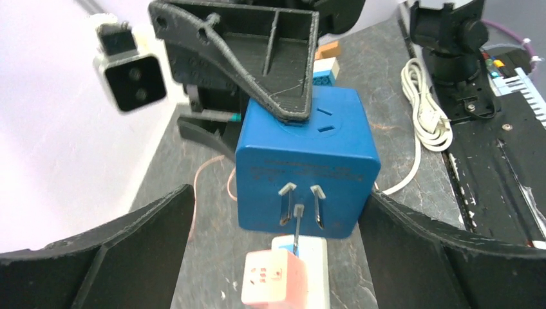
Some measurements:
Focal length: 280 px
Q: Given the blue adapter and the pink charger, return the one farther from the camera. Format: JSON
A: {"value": "pink charger"}
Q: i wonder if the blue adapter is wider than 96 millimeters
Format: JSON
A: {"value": false}
